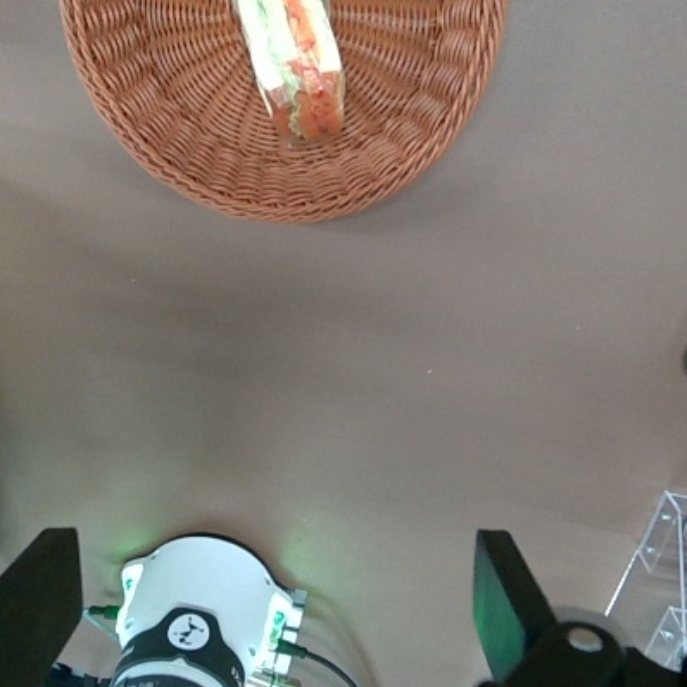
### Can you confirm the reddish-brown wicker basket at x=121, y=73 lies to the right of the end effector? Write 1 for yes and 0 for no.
0

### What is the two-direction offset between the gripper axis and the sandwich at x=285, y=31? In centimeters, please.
left by 1.4cm and up by 18.2cm

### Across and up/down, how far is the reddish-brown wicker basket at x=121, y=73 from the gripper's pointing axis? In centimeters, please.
left by 13.7cm and up by 17.8cm

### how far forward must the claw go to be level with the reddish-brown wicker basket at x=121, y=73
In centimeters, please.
approx. 35.0cm

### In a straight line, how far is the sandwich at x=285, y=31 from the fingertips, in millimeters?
approx. 316mm

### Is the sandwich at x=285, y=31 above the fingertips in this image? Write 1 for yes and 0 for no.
1

